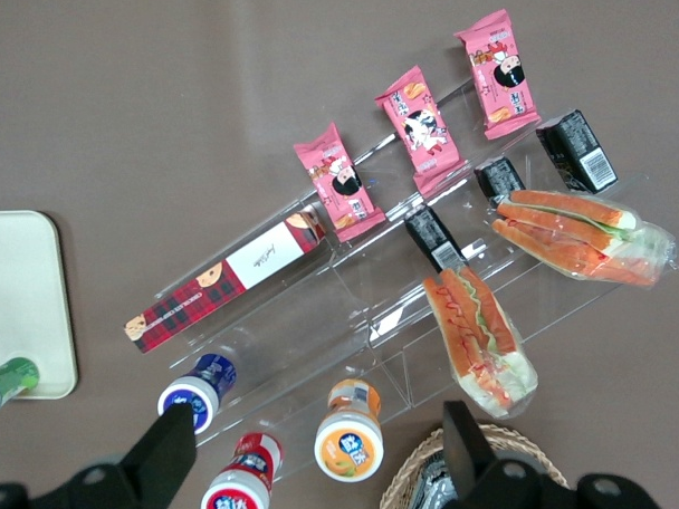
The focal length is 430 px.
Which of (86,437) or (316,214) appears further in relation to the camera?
(86,437)

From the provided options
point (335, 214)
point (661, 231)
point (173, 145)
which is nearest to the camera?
point (661, 231)

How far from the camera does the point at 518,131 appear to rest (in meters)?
0.501

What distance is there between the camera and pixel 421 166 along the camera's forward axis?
0.462 meters

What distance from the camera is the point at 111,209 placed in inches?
22.59

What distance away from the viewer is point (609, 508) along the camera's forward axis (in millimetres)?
82

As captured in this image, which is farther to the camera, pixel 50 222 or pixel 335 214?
pixel 50 222

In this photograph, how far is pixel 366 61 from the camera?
0.515 metres

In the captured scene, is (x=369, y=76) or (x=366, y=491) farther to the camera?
(x=366, y=491)

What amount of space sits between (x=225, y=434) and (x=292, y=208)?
0.331m

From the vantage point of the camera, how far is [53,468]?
63.9 cm

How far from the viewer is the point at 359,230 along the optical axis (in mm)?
492

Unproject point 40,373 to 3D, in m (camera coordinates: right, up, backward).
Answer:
(-0.426, -0.170, -0.617)

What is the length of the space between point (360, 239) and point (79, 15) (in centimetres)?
44.6

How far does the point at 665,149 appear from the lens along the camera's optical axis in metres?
0.494

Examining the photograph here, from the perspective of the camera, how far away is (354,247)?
0.505 m

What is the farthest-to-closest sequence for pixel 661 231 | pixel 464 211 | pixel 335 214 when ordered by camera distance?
1. pixel 464 211
2. pixel 335 214
3. pixel 661 231

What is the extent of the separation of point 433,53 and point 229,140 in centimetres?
27.0

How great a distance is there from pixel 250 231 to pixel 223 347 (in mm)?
162

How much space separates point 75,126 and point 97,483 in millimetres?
591

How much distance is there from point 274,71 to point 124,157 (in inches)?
8.82

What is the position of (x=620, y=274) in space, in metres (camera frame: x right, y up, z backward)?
(0.207, -0.014, -0.309)

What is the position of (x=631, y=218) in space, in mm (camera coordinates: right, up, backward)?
(187, 23, -269)
